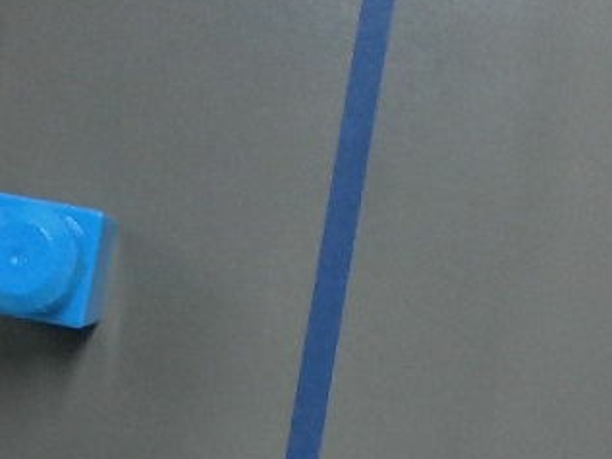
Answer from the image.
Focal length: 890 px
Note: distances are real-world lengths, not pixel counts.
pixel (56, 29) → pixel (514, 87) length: 14.3 cm.
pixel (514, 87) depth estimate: 28.3 cm.
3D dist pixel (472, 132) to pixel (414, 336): 6.5 cm.
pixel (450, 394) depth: 27.5 cm.
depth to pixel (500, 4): 28.4 cm.
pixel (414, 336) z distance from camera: 27.5 cm.
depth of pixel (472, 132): 28.1 cm.
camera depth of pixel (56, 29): 27.0 cm.
